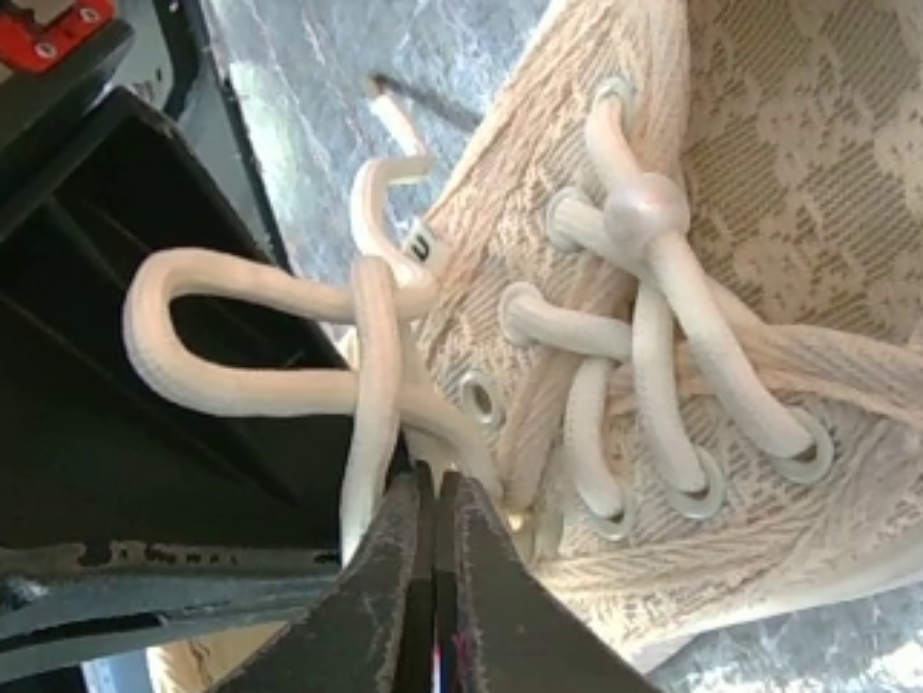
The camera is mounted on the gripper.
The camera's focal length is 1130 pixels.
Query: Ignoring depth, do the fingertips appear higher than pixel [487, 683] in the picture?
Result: yes
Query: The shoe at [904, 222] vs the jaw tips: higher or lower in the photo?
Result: higher
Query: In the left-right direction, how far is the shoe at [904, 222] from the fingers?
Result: 52 mm right
